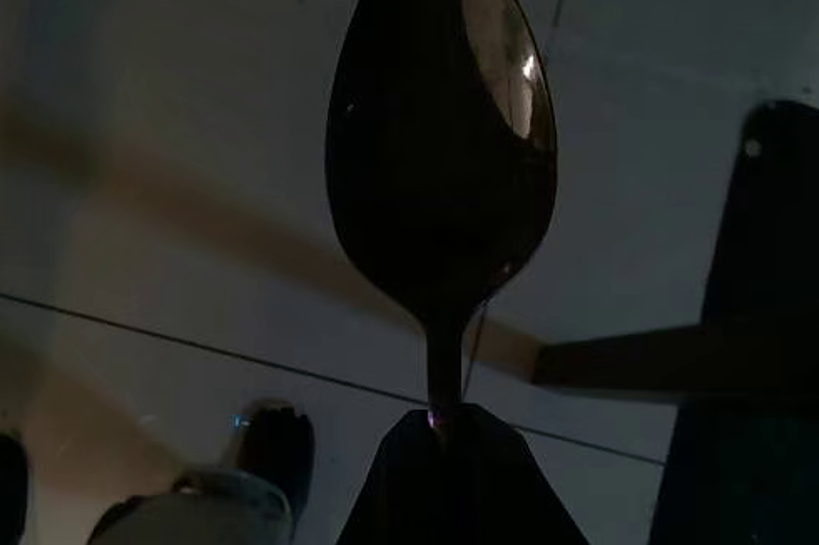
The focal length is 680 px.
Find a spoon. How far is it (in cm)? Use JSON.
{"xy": [443, 127], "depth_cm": 10.7}
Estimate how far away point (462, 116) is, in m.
0.107
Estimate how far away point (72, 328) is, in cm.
64.4
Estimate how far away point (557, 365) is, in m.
0.629
